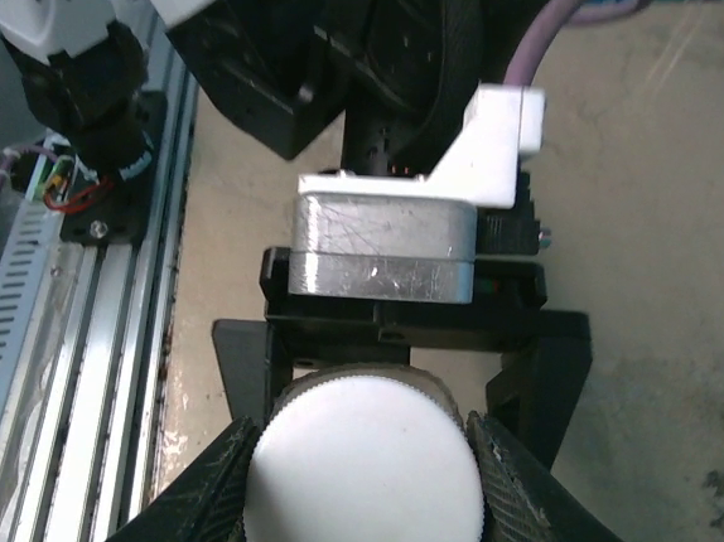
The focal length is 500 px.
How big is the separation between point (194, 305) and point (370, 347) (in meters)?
0.255

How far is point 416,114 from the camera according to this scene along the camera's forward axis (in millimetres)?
184

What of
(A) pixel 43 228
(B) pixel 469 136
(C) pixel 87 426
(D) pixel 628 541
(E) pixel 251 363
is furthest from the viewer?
(A) pixel 43 228

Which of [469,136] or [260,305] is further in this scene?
[260,305]

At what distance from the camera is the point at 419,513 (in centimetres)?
7.9

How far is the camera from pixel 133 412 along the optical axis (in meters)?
0.357

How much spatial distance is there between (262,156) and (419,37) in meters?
0.352

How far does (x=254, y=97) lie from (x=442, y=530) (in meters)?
0.195

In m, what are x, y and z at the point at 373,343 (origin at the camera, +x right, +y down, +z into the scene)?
(0.004, 0.027, 0.185)

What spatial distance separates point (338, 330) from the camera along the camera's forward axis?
0.173 m

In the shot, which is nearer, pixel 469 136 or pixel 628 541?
pixel 469 136

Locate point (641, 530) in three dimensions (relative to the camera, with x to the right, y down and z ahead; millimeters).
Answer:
(185, 171, 324)

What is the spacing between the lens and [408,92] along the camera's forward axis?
0.592 ft

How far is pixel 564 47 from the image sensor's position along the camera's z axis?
60.9 cm

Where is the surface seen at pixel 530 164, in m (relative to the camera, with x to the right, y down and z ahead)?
(0.170, -0.107, 0.499)

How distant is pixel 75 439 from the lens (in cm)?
34.5

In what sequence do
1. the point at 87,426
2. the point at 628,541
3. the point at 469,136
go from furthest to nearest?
the point at 87,426 → the point at 628,541 → the point at 469,136

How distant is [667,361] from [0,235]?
57.6 centimetres

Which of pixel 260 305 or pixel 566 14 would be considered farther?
pixel 260 305

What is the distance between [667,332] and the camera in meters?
0.403

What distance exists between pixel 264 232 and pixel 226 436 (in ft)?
1.224

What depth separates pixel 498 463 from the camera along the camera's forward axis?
0.251 ft

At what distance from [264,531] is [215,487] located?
0.63 inches
